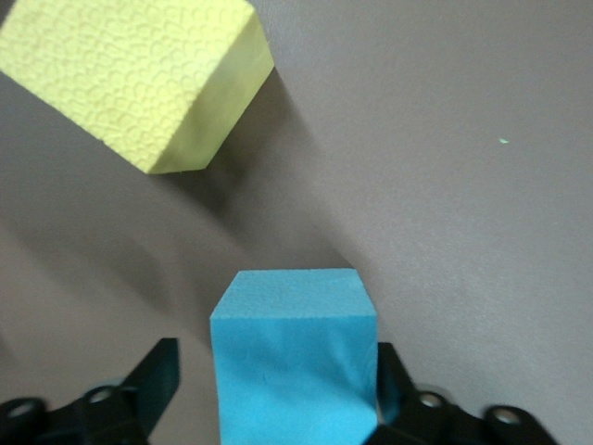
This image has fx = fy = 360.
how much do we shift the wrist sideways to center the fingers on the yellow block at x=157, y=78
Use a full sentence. Relative to the jaws, the side-to-side position of the yellow block at x=157, y=78 is 3.2 centimetres left.
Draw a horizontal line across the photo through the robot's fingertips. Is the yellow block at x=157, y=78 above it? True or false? True.
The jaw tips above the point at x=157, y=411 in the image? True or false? True.
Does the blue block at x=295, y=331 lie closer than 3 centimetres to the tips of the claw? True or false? False.
